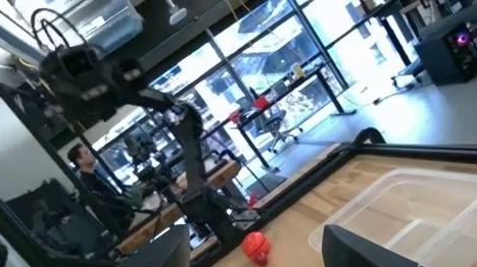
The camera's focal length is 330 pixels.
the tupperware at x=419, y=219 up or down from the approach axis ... down
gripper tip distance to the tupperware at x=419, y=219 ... 16.1 inches
